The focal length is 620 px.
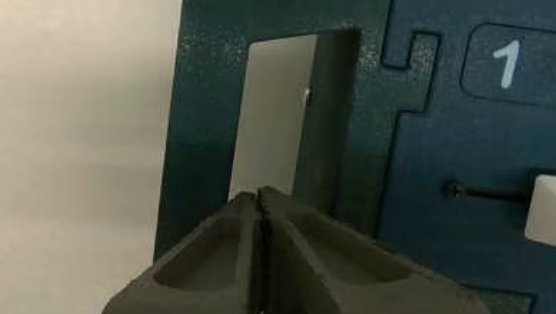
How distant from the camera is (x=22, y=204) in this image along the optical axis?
22.9 cm

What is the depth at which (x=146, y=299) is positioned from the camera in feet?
0.275

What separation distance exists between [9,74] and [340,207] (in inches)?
5.57

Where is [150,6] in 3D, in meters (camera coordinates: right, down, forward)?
(-0.045, -0.053, 0.211)

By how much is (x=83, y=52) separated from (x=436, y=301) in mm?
168

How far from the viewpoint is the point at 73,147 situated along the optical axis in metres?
0.223

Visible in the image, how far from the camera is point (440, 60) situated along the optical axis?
130 millimetres

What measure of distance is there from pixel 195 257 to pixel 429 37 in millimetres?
67

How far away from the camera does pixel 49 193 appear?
0.747 ft

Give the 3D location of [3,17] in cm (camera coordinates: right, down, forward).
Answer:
(-9.8, -5.0, 21.0)

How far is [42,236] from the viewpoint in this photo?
0.232m

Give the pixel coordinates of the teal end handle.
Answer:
(203, 92)

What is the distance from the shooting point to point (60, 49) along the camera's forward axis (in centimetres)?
21.4

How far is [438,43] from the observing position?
0.426ft
